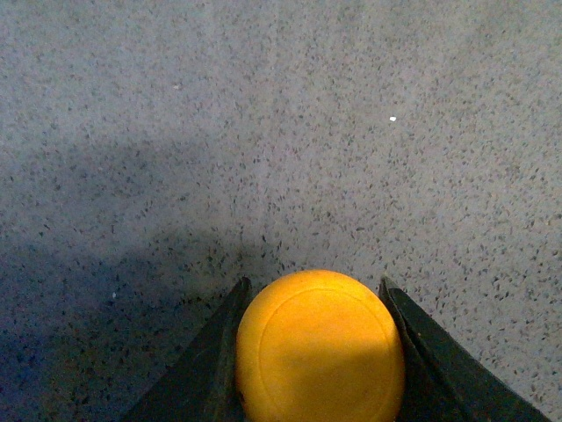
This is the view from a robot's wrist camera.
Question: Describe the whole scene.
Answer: A speckled grey surface fills most of the view, with a dark bluish shadow over the lower left. At the bottom, dark ridged gripper fingers are on either side of a shiny, rounded orange object. A few small pale specks are visible on the surface.

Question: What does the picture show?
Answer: A smooth, rounded orange object sits between dark gripper fingers above a speckled grey surface.

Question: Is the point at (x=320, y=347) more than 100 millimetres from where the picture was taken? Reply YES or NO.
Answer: NO

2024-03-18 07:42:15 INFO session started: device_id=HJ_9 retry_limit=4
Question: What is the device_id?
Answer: HJ_9

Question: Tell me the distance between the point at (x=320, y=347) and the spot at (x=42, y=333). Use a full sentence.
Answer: The spot at (x=42, y=333) lies at a distance from the point at (x=320, y=347) of about 114 millimetres.

